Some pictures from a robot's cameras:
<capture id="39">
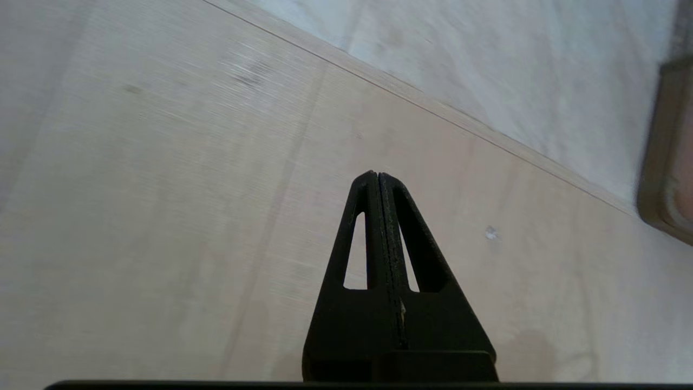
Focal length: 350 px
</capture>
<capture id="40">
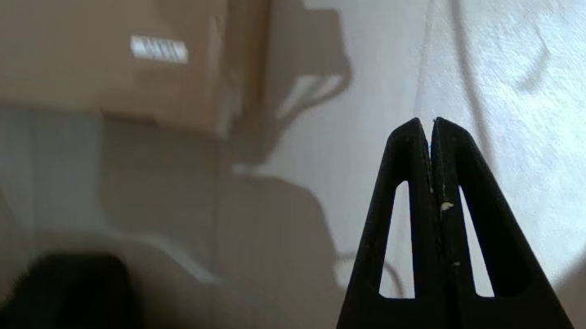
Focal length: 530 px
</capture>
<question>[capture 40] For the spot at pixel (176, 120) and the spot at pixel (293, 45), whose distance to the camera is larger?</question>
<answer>The spot at pixel (293, 45)</answer>
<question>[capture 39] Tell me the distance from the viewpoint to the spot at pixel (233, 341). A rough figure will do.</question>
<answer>0.26 metres</answer>
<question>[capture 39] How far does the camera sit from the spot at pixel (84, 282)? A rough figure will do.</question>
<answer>0.22 metres</answer>
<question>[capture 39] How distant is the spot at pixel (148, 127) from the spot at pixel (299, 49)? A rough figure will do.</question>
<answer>0.12 metres</answer>
